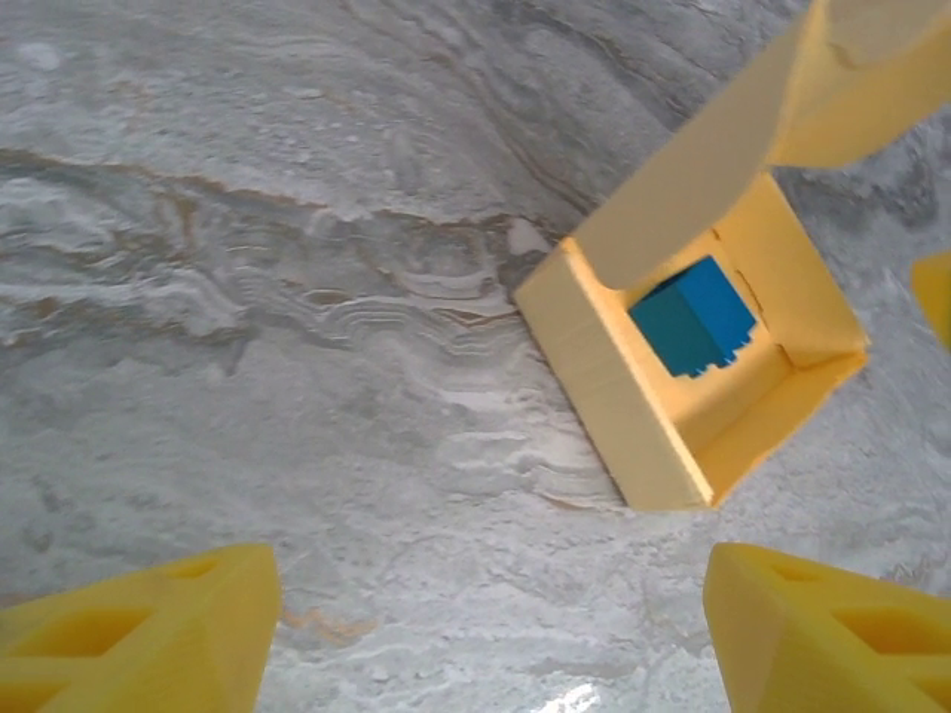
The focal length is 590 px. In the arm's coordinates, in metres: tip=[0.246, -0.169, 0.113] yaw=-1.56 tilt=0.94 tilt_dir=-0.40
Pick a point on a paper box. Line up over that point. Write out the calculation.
Paper box: pixel (624, 409)
Where the gripper would land: (334, 584)
Error right in the image ≈ 0.093 m
Error up in the image ≈ 0.060 m
Image right, in the arm's axes = (cos(yaw), sin(yaw)) = (cos(-1.56), sin(-1.56)) = (0.011, -1.000)
Image up, in the arm's axes = (-sin(yaw), cos(yaw)) = (1.000, 0.011)
Move = error right × image right + error up × image up = 0.093 × (0.011, -1.000) + 0.060 × (1.000, 0.011) = (0.061, -0.092) m
Target = tip + move = (0.246, -0.169) + (0.061, -0.092) = (0.307, -0.261) m
Distance to move = √(0.061² + (-0.092)²) = 0.110 m
Lined up to begin with (within 0.02 m)? 0.110 ≥ 0.02, so no
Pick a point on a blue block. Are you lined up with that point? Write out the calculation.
Blue block: pixel (691, 317)
Where the gripper would land: (334, 584)
Error right in the image ≈ 0.132 m
Error up in the image ≈ 0.106 m
Image right, in the arm's axes = (cos(yaw), sin(yaw)) = (cos(-1.56), sin(-1.56)) = (0.011, -1.000)
Image up, in the arm's axes = (-sin(yaw), cos(yaw)) = (1.000, 0.011)
Move = error right × image right + error up × image up = 0.132 × (0.011, -1.000) + 0.106 × (1.000, 0.011) = (0.107, -0.131) m
Target = tip + move = (0.246, -0.169) + (0.107, -0.131) = (0.353, -0.300) m
Distance to move = √(0.107² + (-0.131)²) = 0.169 m
Lined up (within 0.02 m)? 0.169 ≥ 0.02, so no
